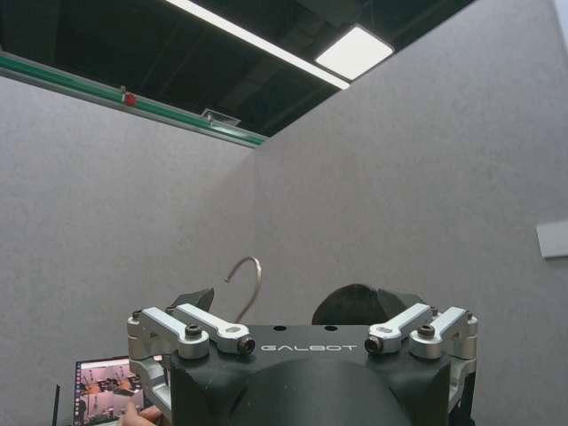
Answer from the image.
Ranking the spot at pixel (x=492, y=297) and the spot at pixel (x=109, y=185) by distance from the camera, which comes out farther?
The spot at pixel (x=109, y=185)
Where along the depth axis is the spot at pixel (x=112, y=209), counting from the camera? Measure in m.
1.64 metres
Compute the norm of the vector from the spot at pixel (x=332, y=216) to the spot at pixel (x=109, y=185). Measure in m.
1.07 metres
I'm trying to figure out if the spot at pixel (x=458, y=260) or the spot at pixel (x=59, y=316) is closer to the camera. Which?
The spot at pixel (x=458, y=260)
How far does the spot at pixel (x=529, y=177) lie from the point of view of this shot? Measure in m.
0.97 metres
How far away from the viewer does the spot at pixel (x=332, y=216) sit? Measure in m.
1.60 metres
